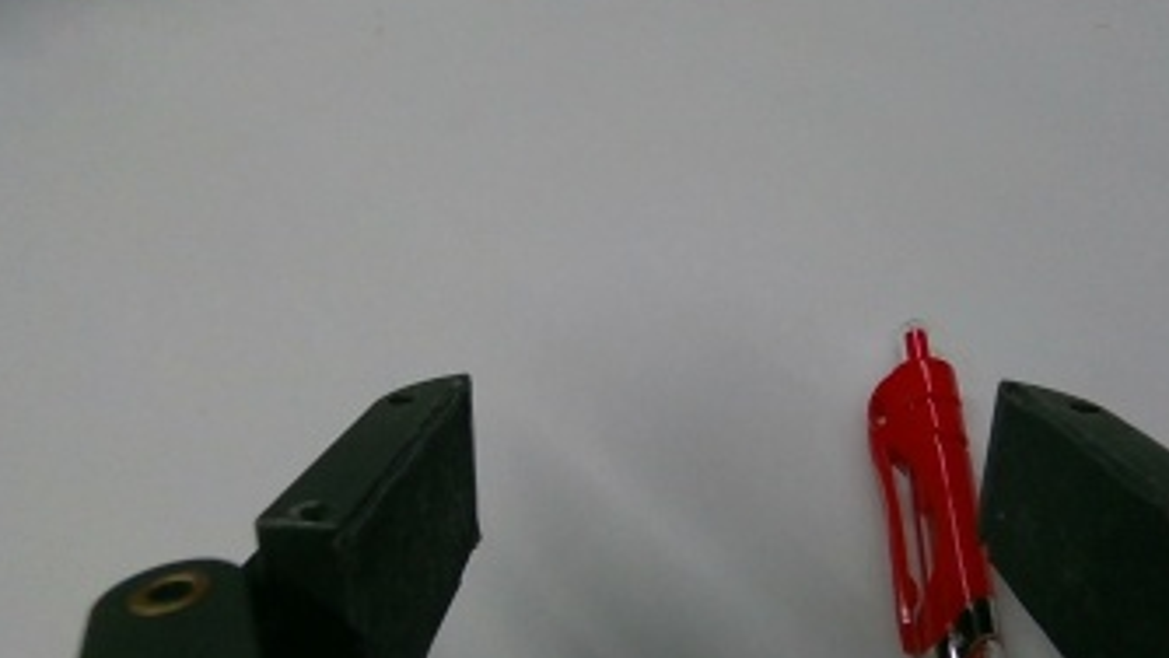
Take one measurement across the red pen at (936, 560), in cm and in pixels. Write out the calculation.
Physical size ~ 1.3 cm
Endpoints: (895, 567), (981, 553)
Size in the image = sqrt((981 - 895)**2 + (567 - 553)**2) = 87 px
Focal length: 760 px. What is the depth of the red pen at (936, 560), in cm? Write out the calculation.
Depth = focal length * physical size / size in the image = 760 * 1.3 / 87 = 11.4 cm
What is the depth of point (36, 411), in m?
0.161
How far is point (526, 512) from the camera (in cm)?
13.6
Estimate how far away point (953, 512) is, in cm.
11.7
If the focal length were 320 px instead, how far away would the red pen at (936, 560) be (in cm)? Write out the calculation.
Depth = focal length * physical size / size in the image = 320 * 1.3 / 87 = 4.8 cm
